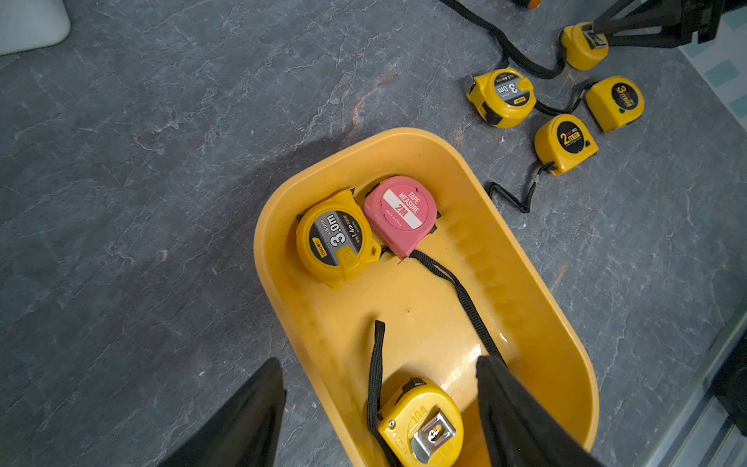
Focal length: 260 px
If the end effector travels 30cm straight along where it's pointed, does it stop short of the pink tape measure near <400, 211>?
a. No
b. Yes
a.
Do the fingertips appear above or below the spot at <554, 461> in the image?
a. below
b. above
b.
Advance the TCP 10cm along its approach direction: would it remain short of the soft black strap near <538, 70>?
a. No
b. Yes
b.
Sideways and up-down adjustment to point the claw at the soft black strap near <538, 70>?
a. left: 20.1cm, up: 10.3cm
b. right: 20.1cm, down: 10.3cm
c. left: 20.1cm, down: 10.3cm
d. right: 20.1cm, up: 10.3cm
d.
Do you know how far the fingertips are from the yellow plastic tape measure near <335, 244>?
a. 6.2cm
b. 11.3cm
b.
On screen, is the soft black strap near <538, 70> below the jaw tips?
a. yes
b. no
b.
